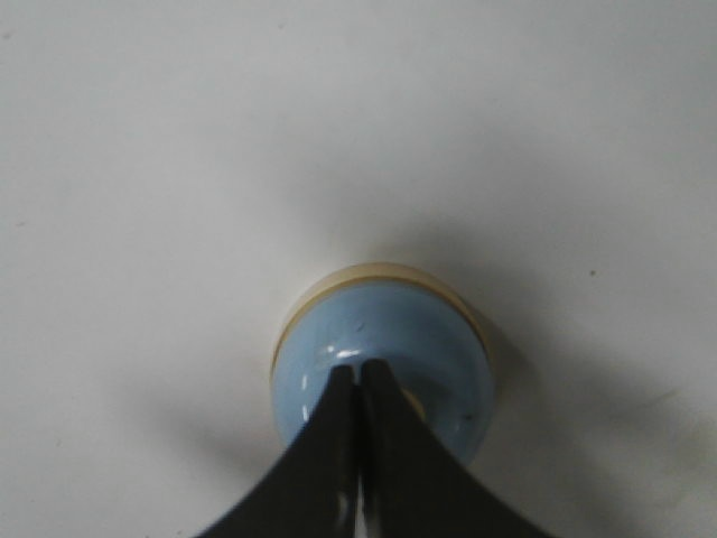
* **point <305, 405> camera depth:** 0.132 meters.
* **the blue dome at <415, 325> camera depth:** 0.131 meters.
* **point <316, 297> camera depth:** 0.153 meters.
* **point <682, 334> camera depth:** 0.164 meters.
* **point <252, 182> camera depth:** 0.158 meters.
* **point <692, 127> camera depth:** 0.155 meters.
